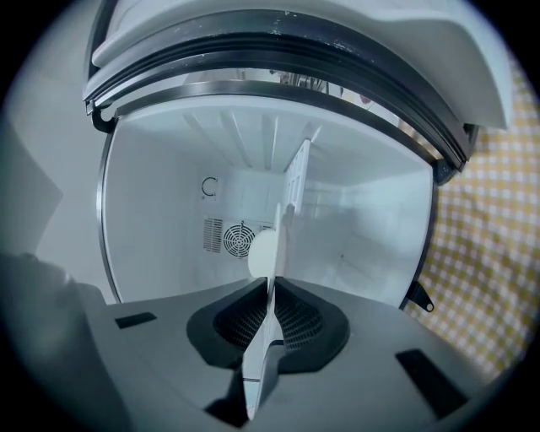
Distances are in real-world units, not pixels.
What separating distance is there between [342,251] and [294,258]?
0.120 metres

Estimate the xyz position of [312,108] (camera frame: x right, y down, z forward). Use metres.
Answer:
(0.035, -0.089, 0.084)

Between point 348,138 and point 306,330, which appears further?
point 348,138

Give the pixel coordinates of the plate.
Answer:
(267, 316)

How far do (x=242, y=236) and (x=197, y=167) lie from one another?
0.197m

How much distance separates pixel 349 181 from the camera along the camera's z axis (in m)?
0.241

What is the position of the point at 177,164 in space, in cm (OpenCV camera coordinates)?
(-17.8, -10.0, 20.5)

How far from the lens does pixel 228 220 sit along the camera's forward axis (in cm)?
29.9

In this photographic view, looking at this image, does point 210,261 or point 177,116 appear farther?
point 210,261

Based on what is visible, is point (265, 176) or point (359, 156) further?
point (265, 176)

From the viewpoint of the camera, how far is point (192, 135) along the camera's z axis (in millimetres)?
132

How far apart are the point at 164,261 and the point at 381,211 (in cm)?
41.9

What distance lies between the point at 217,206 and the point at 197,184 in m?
0.075

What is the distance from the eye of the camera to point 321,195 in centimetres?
29.6

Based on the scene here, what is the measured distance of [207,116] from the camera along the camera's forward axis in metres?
0.097

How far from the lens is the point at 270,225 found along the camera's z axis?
0.302m

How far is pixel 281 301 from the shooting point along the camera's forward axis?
0.092m

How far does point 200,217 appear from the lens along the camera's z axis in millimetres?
297

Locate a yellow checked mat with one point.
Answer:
(494, 245)
